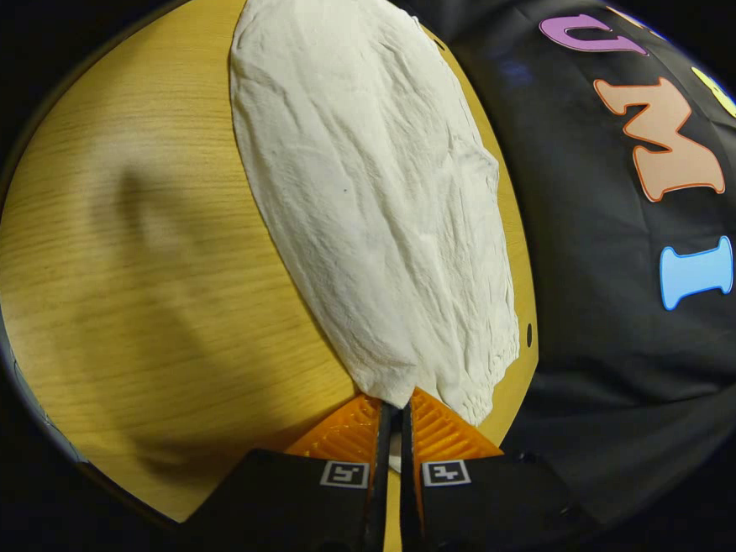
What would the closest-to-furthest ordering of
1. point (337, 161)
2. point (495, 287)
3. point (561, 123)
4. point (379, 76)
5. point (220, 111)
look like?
point (220, 111)
point (337, 161)
point (379, 76)
point (495, 287)
point (561, 123)

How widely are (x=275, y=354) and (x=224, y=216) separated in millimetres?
70

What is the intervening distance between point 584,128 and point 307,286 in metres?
0.80

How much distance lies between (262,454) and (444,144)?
0.893ft

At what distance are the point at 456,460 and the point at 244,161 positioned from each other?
0.16 m

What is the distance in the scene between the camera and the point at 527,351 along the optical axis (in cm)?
49.2

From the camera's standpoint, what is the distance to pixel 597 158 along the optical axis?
17.06 inches

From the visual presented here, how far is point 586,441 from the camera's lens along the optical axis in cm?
44.8

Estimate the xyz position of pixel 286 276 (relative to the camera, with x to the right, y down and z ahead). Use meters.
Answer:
(-0.037, 0.000, 0.118)

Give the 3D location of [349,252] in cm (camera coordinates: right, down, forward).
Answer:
(-0.9, -1.3, 13.1)

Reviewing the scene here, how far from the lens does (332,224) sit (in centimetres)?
12.7

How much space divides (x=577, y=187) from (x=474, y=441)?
2.374 feet

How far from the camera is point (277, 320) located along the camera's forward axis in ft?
0.37

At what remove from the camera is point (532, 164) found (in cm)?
55.7

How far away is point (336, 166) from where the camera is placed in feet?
0.43

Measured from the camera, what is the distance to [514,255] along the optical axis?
1.523ft

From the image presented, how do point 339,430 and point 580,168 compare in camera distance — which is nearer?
point 339,430

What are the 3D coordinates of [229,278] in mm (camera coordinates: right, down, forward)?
(-56, 1, 98)

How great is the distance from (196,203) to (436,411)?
150mm

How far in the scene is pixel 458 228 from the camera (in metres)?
0.22

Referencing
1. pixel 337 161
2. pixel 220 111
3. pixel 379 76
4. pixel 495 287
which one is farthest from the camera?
pixel 495 287

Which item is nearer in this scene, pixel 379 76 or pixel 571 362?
pixel 379 76

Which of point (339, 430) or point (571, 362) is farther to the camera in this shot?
point (571, 362)
